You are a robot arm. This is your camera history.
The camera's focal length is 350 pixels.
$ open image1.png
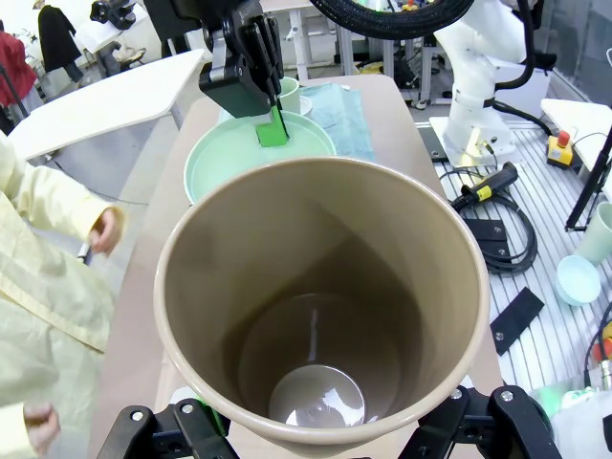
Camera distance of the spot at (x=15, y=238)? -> Approx. 40.3cm
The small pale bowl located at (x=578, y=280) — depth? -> Approx. 54.3cm
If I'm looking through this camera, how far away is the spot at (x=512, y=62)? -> Approx. 63.1cm
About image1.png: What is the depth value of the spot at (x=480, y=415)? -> Approx. 8.4cm
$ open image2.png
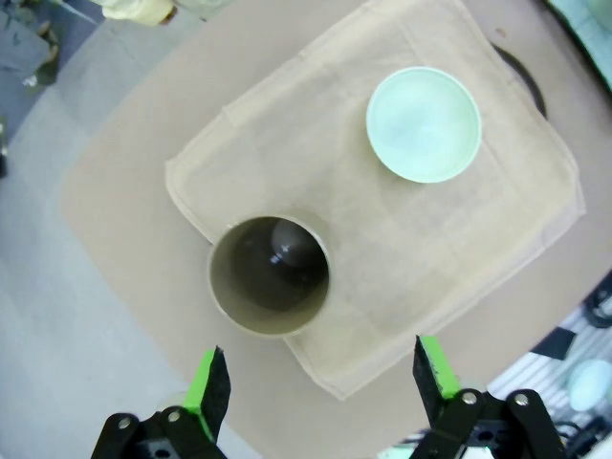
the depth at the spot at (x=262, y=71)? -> Approx. 36.6cm
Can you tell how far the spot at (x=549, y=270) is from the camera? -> Approx. 36.7cm
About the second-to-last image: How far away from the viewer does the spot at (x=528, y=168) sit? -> Approx. 82.3cm
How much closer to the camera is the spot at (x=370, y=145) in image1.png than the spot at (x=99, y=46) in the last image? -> 53.6cm
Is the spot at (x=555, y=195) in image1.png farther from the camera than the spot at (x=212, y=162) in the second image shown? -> Yes
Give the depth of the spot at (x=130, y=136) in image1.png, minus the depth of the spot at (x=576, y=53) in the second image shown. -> 231.1cm
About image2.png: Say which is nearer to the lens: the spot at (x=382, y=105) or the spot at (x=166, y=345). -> The spot at (x=382, y=105)
